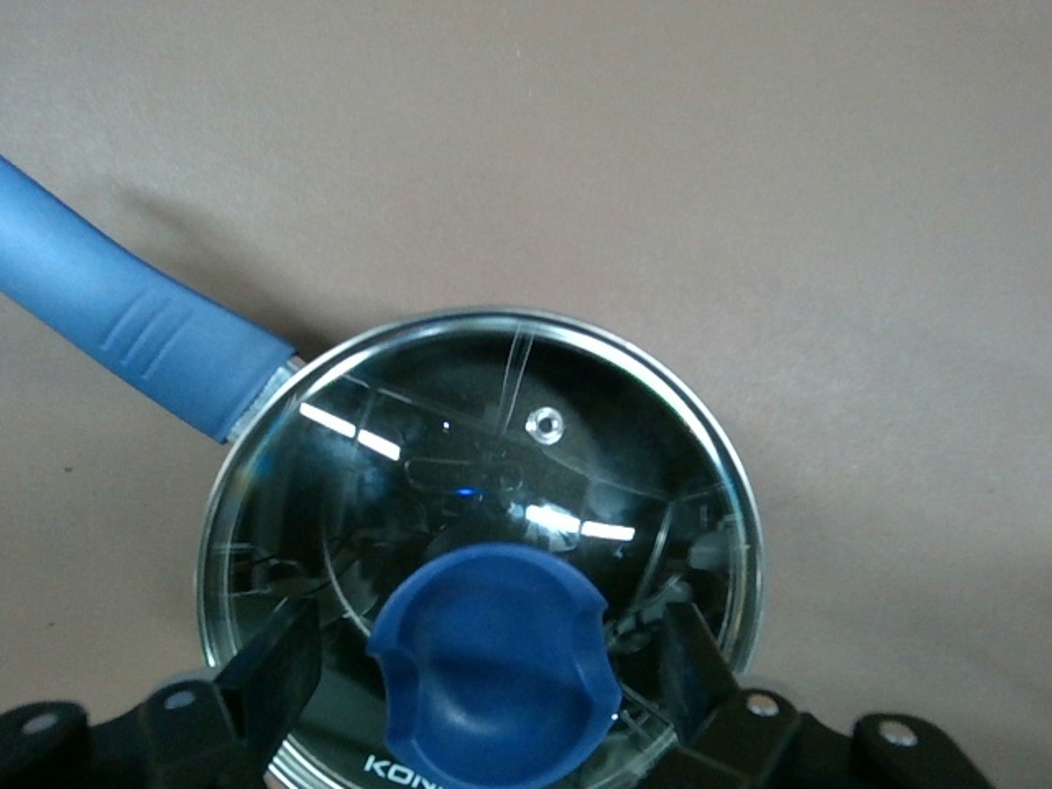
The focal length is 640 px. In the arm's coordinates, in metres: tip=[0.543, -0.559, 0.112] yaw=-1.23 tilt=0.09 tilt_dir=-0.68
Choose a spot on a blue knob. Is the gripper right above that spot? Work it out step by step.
Blue knob: pixel (492, 666)
Spot straight below the gripper: (491, 642)
Offset right in the picture ≈ 0.000 m
Offset up in the picture ≈ -0.001 m
Picture right, in the arm's axes = (cos(yaw), sin(yaw)) = (cos(-1.23), sin(-1.23)) = (0.334, -0.942)
Picture up, in the arm's axes = (-sin(yaw), cos(yaw)) = (0.942, 0.334)
Move = offset right × picture right + offset up × picture up = 0.000 × (0.334, -0.942) + (-0.001) × (0.942, 0.334) = (-0.001, 0.000) m
Target = tip + move = (0.543, -0.559) + (-0.001, 0.000) = (0.542, -0.559) m
Length of the move = √((-0.001)² + 0.000²) = 0.001 m
Lined up (within 0.02 m)? 0.001 < 0.02, so yes
